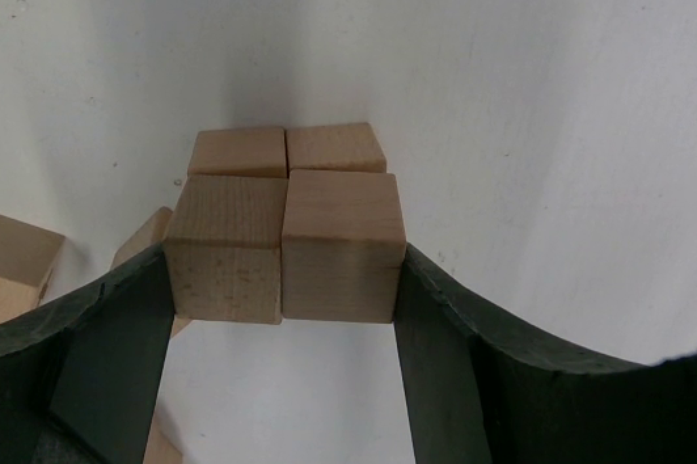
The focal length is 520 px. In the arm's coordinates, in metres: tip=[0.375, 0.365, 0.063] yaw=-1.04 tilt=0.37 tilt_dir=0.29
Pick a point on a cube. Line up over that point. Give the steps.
Cube: pixel (342, 224)
Where the gripper would land: (284, 250)
Gap right in the picture ~ 0.015 m
Gap up in the picture ~ 0.017 m
Picture right, in the arm's axes = (cos(yaw), sin(yaw)) = (cos(-1.04), sin(-1.04)) = (0.506, -0.862)
Picture up, in the arm's axes = (-sin(yaw), cos(yaw)) = (0.862, 0.506)
Move = gap right * picture right + gap up * picture up = 0.015 * (0.506, -0.862) + 0.017 * (0.862, 0.506) = (0.022, -0.004) m
New position = tip + move = (0.375, 0.365) + (0.022, -0.004) = (0.397, 0.361) m
Distance to move = sqrt(0.022**2 + (-0.004)**2) = 0.022 m
Lined up before moving (within 0.02 m)? 0.022 >= 0.02, so no
